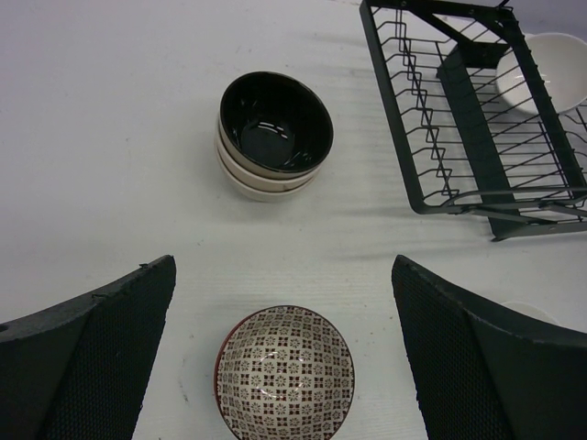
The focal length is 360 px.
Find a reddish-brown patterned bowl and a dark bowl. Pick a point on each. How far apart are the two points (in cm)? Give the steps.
Reddish-brown patterned bowl: pixel (284, 371), depth ~ 34.1 cm
Dark bowl: pixel (276, 124), depth ~ 38.8 cm
Offset across the image ~ 25.0 cm
Depth offset = 38.8 - 34.1 = 4.7 cm
Straight-line distance = sqrt(offset across the image**2 + depth offset**2) = sqrt(25.0**2 + 4.7**2) = 25.4 cm
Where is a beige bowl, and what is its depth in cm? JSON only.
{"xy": [255, 194], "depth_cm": 37.0}
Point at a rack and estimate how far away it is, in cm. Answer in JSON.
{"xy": [475, 156], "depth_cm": 47.5}
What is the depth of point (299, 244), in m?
0.415
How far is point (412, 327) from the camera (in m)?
0.123
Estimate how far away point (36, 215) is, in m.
0.359
